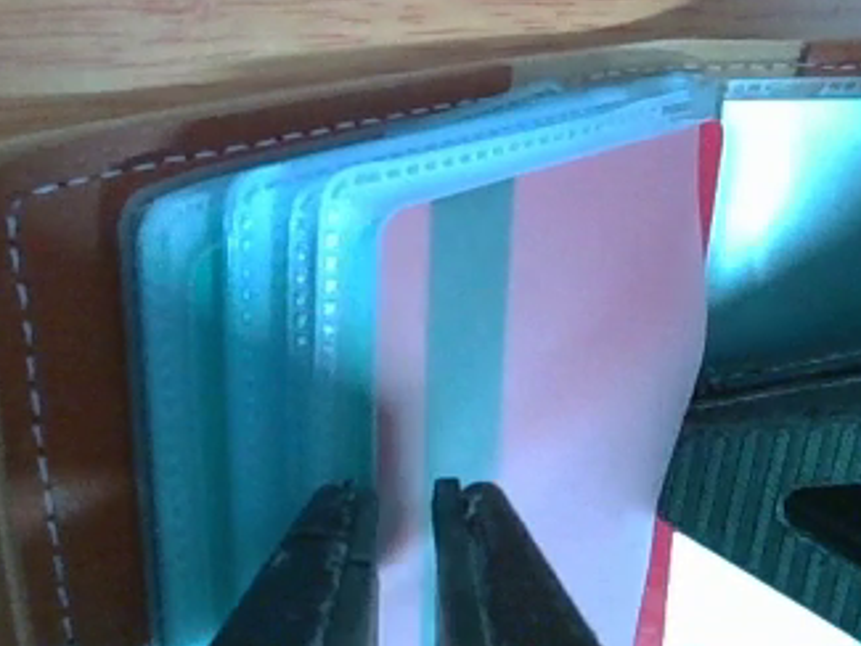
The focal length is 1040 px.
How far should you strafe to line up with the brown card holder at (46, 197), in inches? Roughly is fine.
left: 1

